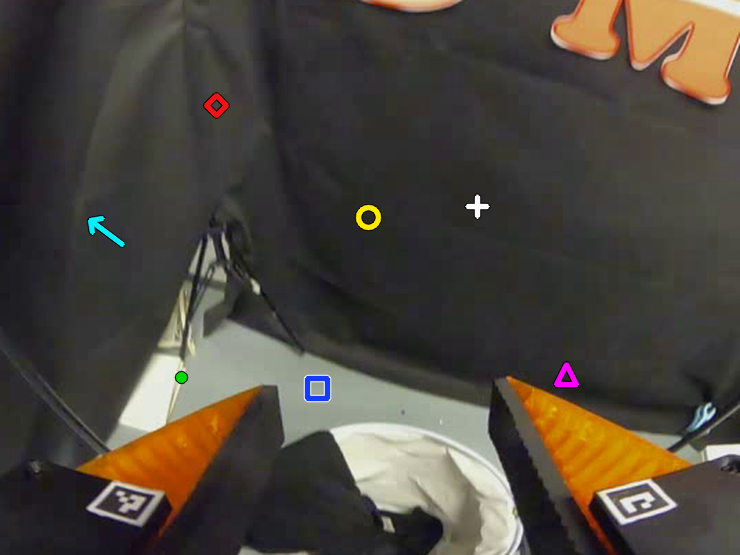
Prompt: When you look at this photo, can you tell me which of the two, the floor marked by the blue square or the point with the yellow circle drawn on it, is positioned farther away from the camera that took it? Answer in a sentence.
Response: As for the floor marked by the blue square and the point with the yellow circle drawn on it, the farther away is the floor marked by the blue square.

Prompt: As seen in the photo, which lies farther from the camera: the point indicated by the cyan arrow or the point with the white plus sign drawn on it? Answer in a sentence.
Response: Of the point indicated by the cyan arrow and the point with the white plus sign drawn on it, the one sitting further away is the point with the white plus sign drawn on it.

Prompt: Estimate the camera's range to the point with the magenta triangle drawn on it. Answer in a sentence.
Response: The point with the magenta triangle drawn on it is at a depth of 1218mm.

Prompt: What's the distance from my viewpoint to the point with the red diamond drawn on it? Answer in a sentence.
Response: The point with the red diamond drawn on it has a depth from the camera of 777mm.

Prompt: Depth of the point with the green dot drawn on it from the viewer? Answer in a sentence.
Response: The depth of the point with the green dot drawn on it is 1187mm.

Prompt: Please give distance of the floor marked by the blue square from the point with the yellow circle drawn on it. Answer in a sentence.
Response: The estimated distance from the point with the yellow circle drawn on it to the floor marked by the blue square is 633mm.

